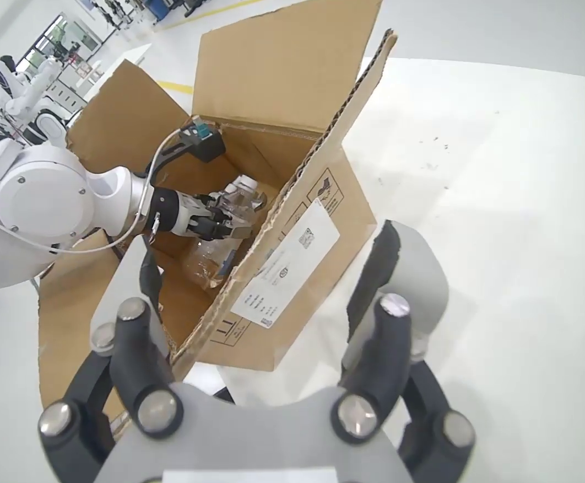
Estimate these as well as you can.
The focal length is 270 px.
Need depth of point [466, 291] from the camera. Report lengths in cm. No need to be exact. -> 28 cm
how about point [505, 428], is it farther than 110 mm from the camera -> yes
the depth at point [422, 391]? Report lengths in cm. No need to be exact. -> 8 cm
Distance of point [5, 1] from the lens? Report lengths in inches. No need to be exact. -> 142 in
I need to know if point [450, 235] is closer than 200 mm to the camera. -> no
